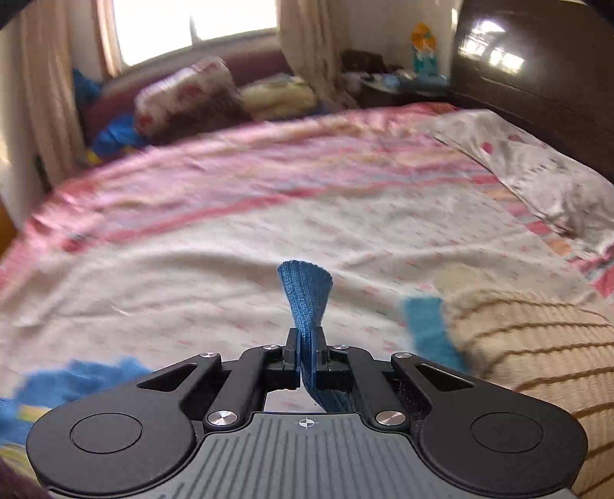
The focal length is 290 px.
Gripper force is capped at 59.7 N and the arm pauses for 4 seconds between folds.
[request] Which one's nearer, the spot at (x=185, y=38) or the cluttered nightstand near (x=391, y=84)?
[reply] The cluttered nightstand near (x=391, y=84).
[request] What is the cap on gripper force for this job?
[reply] 59.7 N
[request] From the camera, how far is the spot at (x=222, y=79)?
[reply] 1259 millimeters.
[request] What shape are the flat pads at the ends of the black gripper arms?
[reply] They are rounded, close to circular.
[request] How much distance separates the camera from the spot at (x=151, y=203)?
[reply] 607 millimeters.
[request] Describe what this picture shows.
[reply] A black and grey gripper holds a piece of blue fabric in front of a bed with a striped, pale cover, with pillows, cloths and a bright window behind it.
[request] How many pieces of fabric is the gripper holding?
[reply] Just one
